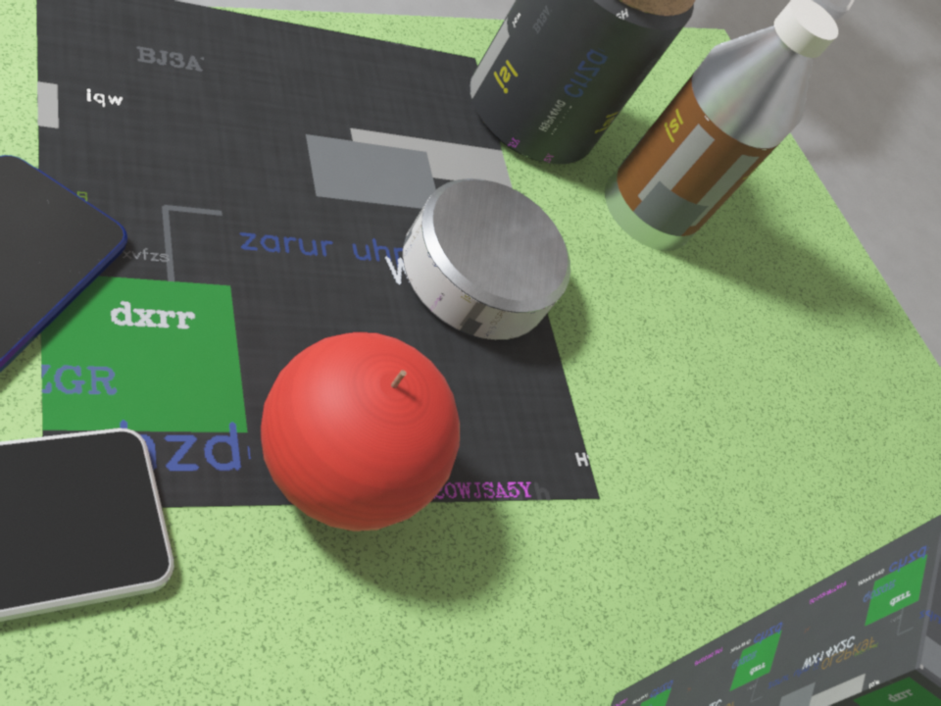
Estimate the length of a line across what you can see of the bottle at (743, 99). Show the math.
Real size ≈ 16.5 cm
Endpoints: (623, 228), (825, 11)
Apparent size = √((825 − 623)² + (228 − 11)²) = 296 px
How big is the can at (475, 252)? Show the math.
Real size ≈ 8.1 cm
Endpoints: (418, 217), (555, 302)
Apparent size = √((555 − 418)² + (302 − 217)²) = 161 px
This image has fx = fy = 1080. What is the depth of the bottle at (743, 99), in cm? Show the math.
Depth = focal length × real size ÷ apparent size = 1080 × 16.5 ÷ 296 = 60.2 cm
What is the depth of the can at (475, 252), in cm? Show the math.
Depth = focal length × real size ÷ apparent size = 1080 × 8.1 ÷ 161 = 54.3 cm
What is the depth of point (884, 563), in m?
0.346
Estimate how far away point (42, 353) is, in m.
0.455
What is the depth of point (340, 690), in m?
0.432
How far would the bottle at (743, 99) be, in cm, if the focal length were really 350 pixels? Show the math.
Depth = focal length × real size ÷ apparent size = 350 × 16.5 ÷ 296 = 19.5 cm
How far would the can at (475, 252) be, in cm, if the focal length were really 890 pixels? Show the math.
Depth = focal length × real size ÷ apparent size = 890 × 8.1 ÷ 161 = 44.8 cm
